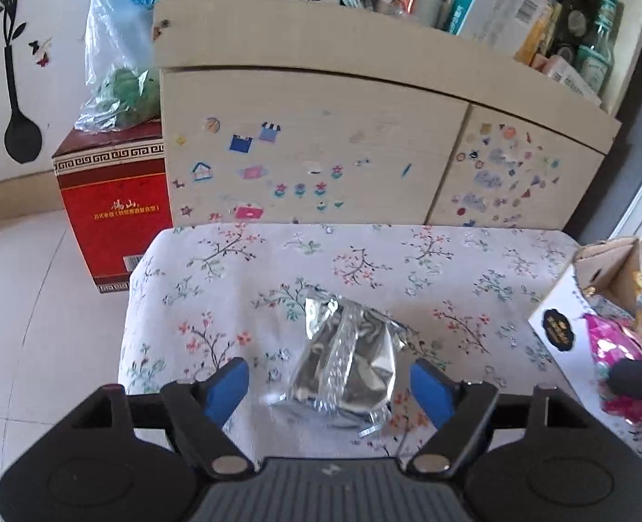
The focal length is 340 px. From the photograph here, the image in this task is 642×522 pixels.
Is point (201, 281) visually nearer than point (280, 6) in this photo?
No

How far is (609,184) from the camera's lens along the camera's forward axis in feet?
1.322

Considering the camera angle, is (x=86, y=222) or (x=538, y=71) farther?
(x=86, y=222)

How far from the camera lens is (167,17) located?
0.183 m

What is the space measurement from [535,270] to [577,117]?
0.654ft

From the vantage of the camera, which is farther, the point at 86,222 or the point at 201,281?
the point at 86,222

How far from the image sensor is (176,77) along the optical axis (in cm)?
21.9

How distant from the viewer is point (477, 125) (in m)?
0.296

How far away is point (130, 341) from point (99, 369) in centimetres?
35.1

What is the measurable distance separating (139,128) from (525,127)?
1.676ft

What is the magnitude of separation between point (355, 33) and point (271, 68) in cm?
7.1

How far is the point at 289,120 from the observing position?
0.871 ft

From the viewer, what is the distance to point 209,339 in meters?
0.223

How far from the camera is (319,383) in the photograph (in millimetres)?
181

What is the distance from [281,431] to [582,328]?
24.3cm

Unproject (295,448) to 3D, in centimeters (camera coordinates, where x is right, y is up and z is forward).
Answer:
(-1.6, -10.7, 17.6)

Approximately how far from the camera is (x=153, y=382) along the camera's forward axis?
19.3 centimetres

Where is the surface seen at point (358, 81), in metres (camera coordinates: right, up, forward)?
(0.029, 0.147, 0.251)

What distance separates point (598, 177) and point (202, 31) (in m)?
0.593

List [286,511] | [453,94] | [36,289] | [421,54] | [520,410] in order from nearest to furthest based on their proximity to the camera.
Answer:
[286,511] < [520,410] < [421,54] < [453,94] < [36,289]

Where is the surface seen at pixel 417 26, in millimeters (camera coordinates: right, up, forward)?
(76, 192, 222)

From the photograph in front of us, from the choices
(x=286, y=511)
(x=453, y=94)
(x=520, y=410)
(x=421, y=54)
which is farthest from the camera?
(x=453, y=94)

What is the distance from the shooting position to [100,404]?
7.4 centimetres
